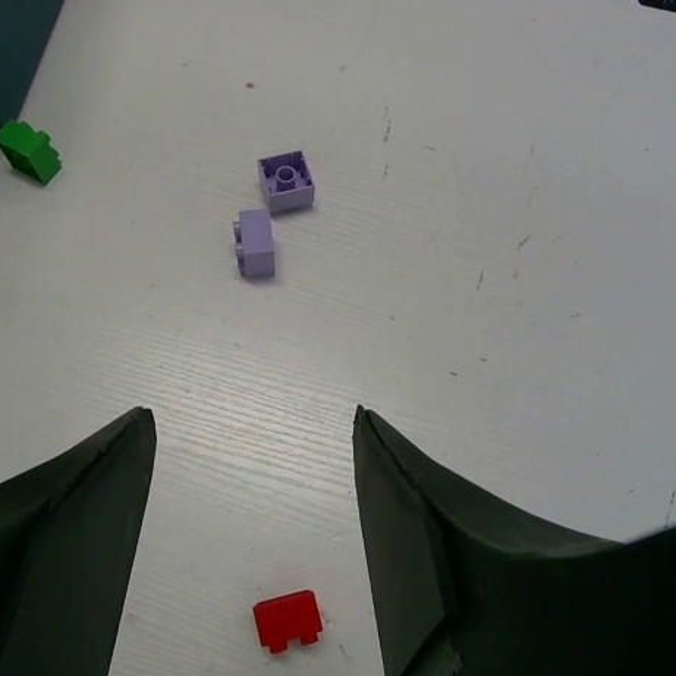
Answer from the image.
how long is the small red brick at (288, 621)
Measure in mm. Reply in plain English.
The object referred to as the small red brick at (288, 621) is roughly 32 millimeters long.

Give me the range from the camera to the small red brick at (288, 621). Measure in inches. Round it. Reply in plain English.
Looking through the camera, the small red brick at (288, 621) is about 11 inches away.

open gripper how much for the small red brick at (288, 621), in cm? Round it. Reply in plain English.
A grasp on the small red brick at (288, 621) requires a jaw opening of about 2 centimeters.

